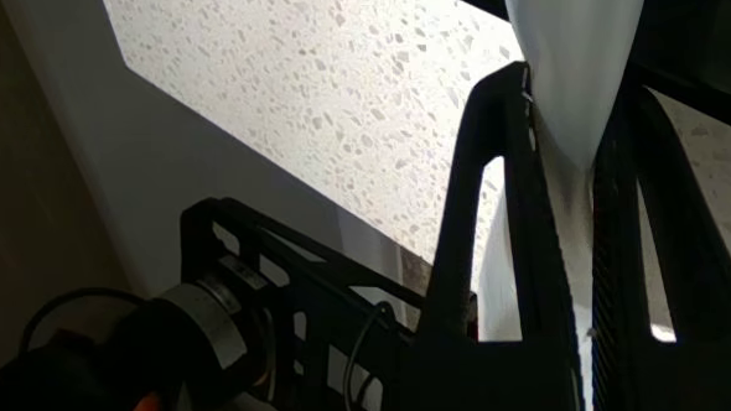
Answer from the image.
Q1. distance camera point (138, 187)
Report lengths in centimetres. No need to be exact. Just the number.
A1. 153

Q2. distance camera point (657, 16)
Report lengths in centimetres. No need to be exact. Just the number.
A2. 12

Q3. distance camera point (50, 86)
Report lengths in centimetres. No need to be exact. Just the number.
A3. 145

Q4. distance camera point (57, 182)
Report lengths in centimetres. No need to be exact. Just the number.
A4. 158

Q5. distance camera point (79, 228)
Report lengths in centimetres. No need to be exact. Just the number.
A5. 166

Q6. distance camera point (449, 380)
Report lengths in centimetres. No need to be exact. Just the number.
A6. 8

